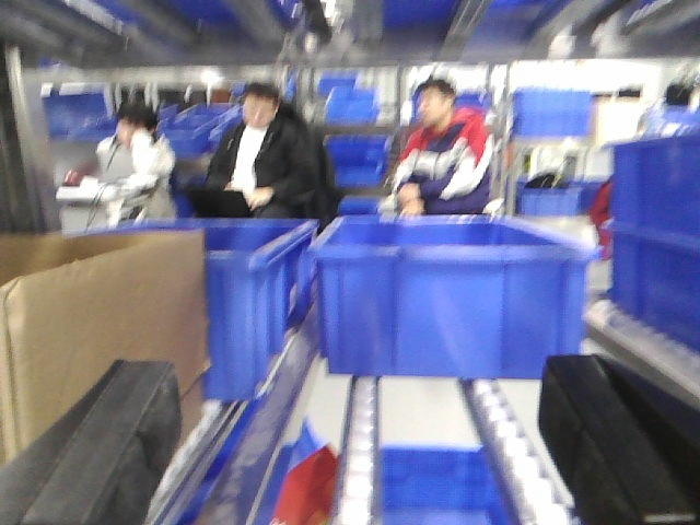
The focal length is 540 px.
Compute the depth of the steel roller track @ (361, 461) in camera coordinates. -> Around 511 mm.
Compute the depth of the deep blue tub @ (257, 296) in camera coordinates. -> Around 614 mm.
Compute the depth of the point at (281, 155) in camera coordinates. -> Around 2756 mm.
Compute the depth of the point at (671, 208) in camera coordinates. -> Around 850 mm.
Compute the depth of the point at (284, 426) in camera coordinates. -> Around 601 mm.
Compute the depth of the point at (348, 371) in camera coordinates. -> Around 719 mm.
